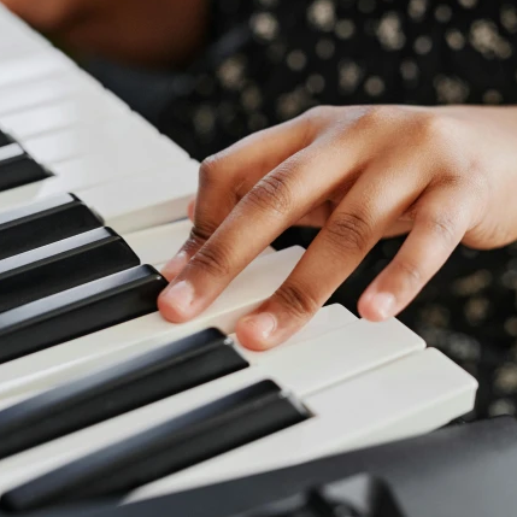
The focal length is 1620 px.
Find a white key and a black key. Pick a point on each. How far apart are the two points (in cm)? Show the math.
White key: at (274, 364), depth ~ 43.6 cm
Black key: at (162, 451), depth ~ 40.6 cm
Gap across the image ~ 3.4 cm
Depth gap = 43.6 - 40.6 = 3.0 cm
Distance = sqrt(gap across the image**2 + depth gap**2) = sqrt(3.4**2 + 3.0**2) = 4.5 cm
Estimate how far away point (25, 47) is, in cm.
61.1
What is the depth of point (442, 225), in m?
0.47
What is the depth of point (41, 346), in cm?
44.2
